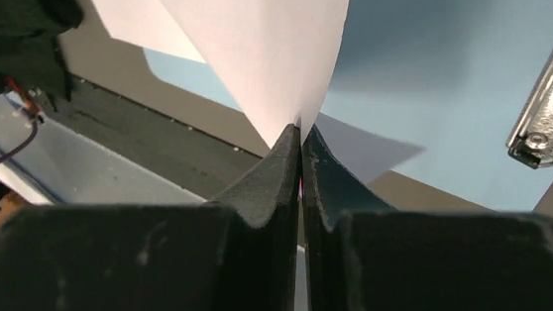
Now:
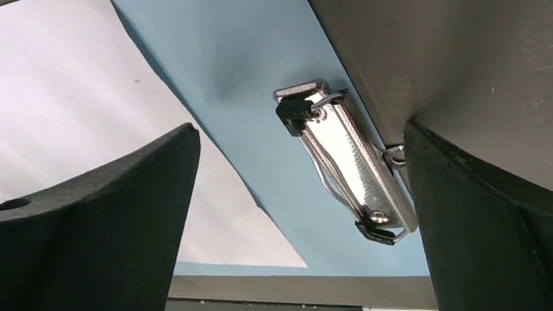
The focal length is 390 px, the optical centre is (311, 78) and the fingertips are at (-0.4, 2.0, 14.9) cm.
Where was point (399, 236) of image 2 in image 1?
[544, 164]
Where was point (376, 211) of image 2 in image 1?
[538, 135]
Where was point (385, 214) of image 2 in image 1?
[546, 140]
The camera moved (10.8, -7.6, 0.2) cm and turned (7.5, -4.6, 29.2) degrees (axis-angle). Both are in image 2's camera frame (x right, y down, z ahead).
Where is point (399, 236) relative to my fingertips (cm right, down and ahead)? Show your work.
In image 1: (544, 164)
Lens distortion: small
Corrected for the turn = (544, 164) rotated by (-7.5, 4.6, -29.2) degrees = (619, 79)
Shift in x = 619 − 399 = 220 px
Pixels from centre = 619 − 311 = 308 px
Depth = (focal length × move right − pixels from centre × move ahead) ÷ shift = (390 × 10.8 − 308 × 0.2) ÷ 220 = (4212 − 61.6) ÷ 220 = 4150.4 ÷ 220 = 18.9 cm
Right of the camera = (x − centre x) × depth ÷ focal length = (399 − 311) × 18.9 ÷ 390 = 4.3 cm
Down from the camera = (y − centre y) × depth ÷ focal length = (236 − 78) × 18.9 ÷ 390 = 7.7 cm
Offset = (right, down, depth) − fingertips = (4.3, 7.7, 18.9) − (-0.4, 2.0, 14.9) = (4.7, 5.7, 4.0) cm
Is that point where the fingertips would close? no
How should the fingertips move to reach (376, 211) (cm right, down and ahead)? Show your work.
In image 1: (538, 135)
Lens distortion: small
Corrected for the turn = (538, 135) rotated by (-7.5, 4.6, -29.2) degrees = (595, 55)
Shift in x = 595 − 376 = 219 px
Pixels from centre = 595 − 311 = 284 px
Depth = (focal length × move right − pixels from centre × move ahead) ÷ shift = (390 × 10.8 − 284 × 0.2) ÷ 219 = (4212 − 56.8) ÷ 219 = 4155.2 ÷ 219 = 19.0 cm
Right of the camera = (x − centre x) × depth ÷ focal length = (376 − 311) × 19.0 ÷ 390 = 3.2 cm
Down from the camera = (y − centre y) × depth ÷ focal length = (211 − 78) × 19.0 ÷ 390 = 6.5 cm
Offset = (right, down, depth) − fingertips = (3.2, 6.5, 19.0) − (-0.4, 2.0, 14.9) = (3.6, 4.5, 4.1) cm
Is that point where the fingertips would close? no
